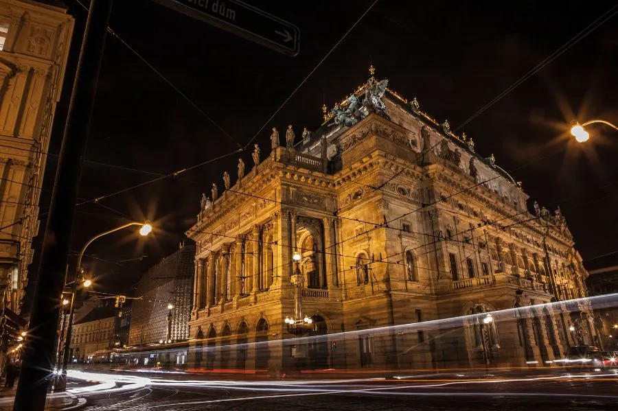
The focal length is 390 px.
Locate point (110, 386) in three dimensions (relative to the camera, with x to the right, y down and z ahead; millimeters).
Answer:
(-11328, 10330, 21984)

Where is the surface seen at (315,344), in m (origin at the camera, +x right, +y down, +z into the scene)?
(0.49, 10.48, 29.00)

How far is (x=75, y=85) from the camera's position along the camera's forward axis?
404cm

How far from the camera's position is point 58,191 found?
3701 millimetres

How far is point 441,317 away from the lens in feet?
96.2

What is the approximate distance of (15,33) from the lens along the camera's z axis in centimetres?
1958

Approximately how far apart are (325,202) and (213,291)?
17.8 meters

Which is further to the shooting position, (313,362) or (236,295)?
(236,295)

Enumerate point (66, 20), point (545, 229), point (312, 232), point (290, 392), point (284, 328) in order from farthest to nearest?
point (545, 229) → point (312, 232) → point (284, 328) → point (66, 20) → point (290, 392)

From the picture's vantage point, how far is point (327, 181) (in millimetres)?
33906

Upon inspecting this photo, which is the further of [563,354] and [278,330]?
[563,354]

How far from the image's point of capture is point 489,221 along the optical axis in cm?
3997

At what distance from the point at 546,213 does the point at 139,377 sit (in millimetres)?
60526

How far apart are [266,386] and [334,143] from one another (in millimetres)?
26315

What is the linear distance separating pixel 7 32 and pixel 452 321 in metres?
32.0

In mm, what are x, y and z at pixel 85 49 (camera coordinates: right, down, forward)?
(-2381, -1660, 4109)

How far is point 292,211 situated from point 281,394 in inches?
719

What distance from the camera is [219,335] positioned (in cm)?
3712

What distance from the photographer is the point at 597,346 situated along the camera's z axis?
54688 millimetres

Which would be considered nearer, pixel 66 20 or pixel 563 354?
pixel 66 20

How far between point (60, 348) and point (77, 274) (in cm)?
920

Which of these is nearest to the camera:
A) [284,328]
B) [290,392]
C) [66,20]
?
[290,392]

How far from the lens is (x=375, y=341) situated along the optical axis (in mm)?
27109
